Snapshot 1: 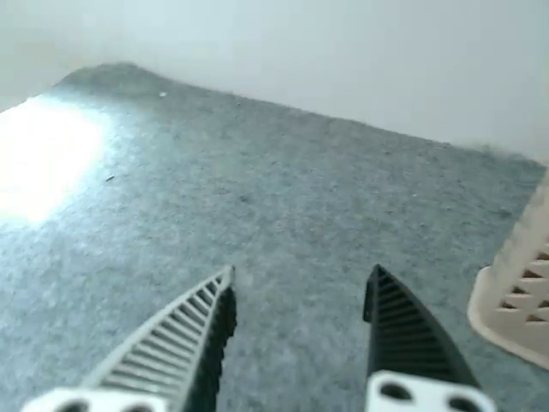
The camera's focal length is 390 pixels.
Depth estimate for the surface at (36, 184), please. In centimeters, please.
30.8 centimeters

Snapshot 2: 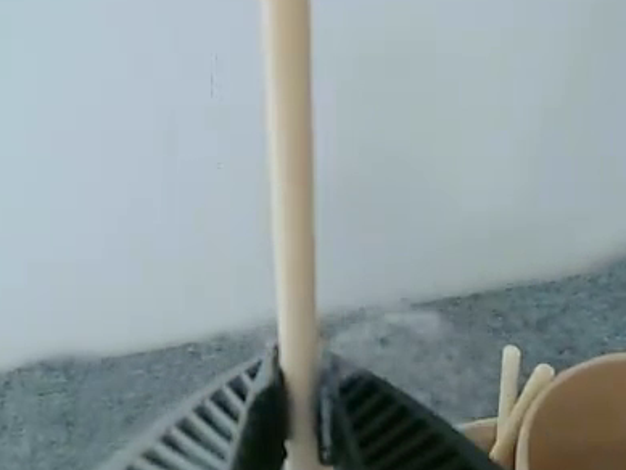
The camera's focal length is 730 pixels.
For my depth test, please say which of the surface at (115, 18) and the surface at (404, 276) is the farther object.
the surface at (404, 276)

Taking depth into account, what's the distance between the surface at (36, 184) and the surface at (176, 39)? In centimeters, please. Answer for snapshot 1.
23.9 centimeters

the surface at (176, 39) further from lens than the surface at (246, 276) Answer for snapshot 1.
yes

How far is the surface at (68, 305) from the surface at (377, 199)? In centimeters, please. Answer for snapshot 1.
23.5 centimeters

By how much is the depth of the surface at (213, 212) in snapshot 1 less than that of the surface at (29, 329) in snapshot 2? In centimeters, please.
15.1 centimeters

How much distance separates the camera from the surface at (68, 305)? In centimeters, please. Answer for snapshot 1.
23.7 centimeters

